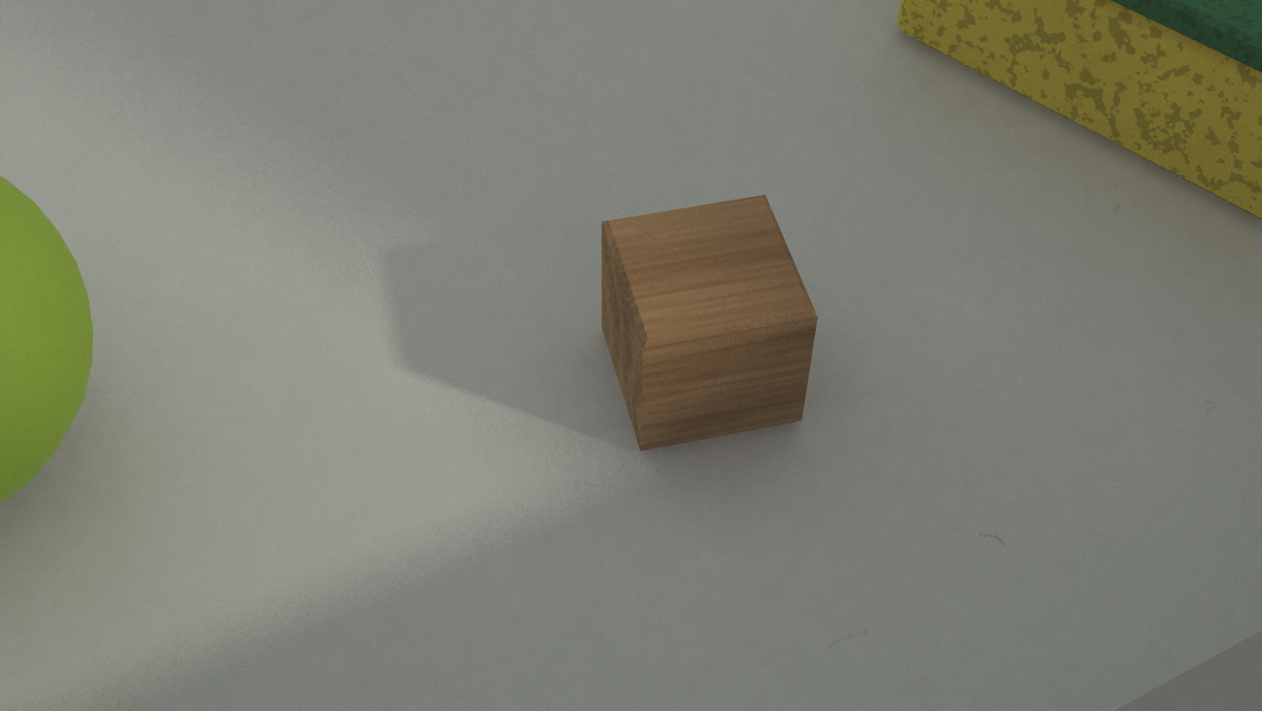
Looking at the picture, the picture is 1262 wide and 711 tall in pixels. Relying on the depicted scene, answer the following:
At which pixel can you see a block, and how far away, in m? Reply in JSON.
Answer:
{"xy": [705, 321], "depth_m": 0.250}

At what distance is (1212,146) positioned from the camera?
0.301 meters

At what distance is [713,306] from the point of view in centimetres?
25.2

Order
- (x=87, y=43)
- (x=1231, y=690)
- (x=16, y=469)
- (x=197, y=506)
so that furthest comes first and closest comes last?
(x=87, y=43)
(x=197, y=506)
(x=16, y=469)
(x=1231, y=690)

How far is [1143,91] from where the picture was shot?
0.997 feet

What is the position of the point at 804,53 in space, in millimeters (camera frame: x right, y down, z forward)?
(35, -61, 334)

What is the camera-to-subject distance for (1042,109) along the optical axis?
1.064 ft

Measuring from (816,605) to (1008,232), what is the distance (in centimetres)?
9.0

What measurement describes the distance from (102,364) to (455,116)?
84 mm

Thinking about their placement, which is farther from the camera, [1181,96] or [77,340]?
[1181,96]

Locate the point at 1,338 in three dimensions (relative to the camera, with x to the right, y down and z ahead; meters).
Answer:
(-0.087, -0.002, 0.228)

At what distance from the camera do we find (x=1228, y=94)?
29.2cm

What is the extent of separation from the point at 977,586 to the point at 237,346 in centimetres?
13.0

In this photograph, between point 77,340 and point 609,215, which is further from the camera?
point 609,215

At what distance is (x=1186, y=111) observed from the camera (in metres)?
0.300

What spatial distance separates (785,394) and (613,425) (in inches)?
1.15

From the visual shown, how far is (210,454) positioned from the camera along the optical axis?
0.267 m

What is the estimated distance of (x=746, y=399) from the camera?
26.4 cm
